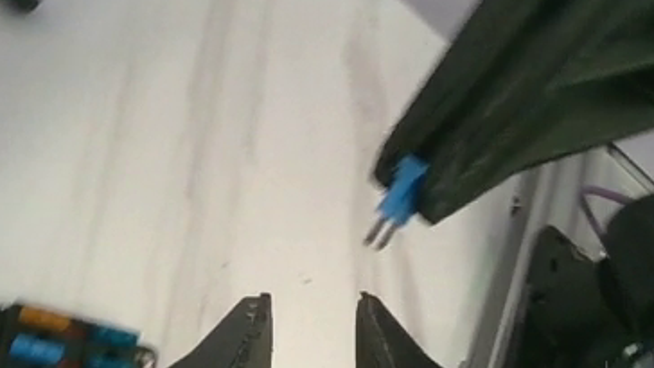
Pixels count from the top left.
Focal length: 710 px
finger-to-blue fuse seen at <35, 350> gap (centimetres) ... 17.2
